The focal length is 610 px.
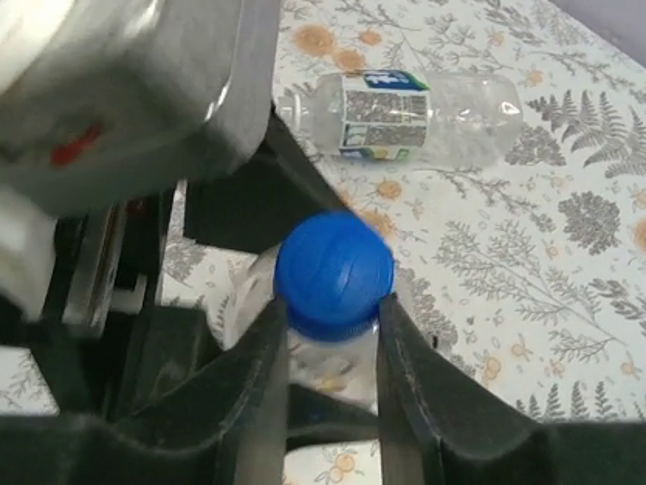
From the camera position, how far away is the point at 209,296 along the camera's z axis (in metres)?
0.45

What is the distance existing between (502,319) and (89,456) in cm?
45.8

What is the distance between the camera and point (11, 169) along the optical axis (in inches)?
3.12

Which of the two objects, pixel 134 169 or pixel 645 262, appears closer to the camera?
pixel 134 169

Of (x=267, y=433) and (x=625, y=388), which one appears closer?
(x=267, y=433)

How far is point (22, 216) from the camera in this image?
0.292 feet

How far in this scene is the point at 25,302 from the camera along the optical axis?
0.347ft

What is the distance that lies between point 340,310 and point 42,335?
64 millimetres

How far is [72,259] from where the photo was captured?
0.380 feet

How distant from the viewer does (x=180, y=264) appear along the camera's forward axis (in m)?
0.46

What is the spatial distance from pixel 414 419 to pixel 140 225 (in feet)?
0.30

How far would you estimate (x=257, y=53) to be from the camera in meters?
0.08

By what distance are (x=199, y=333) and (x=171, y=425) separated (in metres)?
0.03

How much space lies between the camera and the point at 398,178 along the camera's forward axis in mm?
517

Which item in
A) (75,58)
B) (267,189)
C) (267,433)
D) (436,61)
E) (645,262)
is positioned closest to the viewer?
(75,58)

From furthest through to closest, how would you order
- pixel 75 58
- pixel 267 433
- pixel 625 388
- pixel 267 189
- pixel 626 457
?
pixel 625 388 > pixel 267 189 > pixel 267 433 > pixel 75 58 > pixel 626 457

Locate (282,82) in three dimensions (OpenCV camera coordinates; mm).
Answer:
(-36, -144, 551)

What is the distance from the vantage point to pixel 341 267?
0.480ft

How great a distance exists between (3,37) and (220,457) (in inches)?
1.95

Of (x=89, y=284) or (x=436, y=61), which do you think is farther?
(x=436, y=61)

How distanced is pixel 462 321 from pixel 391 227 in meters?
0.09

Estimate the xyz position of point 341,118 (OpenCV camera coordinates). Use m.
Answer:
(0.014, -0.094, 0.463)

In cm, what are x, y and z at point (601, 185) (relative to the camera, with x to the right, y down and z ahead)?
(25.2, -5.2, 54.0)
